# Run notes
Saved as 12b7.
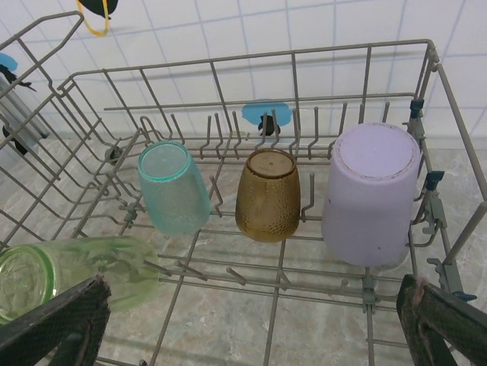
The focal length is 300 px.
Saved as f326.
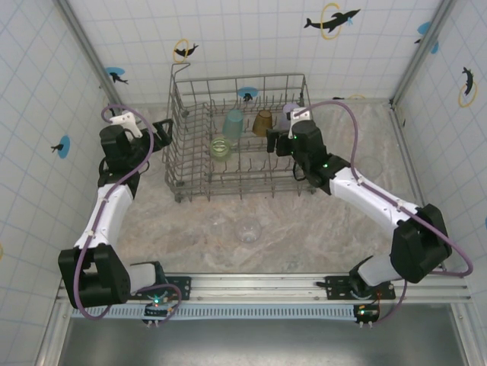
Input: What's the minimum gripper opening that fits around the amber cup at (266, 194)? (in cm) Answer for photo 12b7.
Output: Approx. 6.4 cm.
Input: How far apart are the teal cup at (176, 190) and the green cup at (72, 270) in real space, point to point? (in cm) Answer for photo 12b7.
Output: Approx. 11.4 cm.
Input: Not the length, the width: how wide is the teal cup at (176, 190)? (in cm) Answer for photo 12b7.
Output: Approx. 6.5 cm.
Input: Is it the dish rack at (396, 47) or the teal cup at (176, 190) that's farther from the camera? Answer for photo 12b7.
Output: The dish rack.
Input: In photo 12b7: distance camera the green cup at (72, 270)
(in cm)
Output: Approx. 23.1 cm.
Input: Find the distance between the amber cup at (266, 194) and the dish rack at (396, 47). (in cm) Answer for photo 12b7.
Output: Approx. 27.8 cm.
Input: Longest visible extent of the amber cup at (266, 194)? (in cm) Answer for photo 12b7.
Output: Approx. 9.7 cm.
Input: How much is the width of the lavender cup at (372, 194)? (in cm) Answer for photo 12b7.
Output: Approx. 6.5 cm.
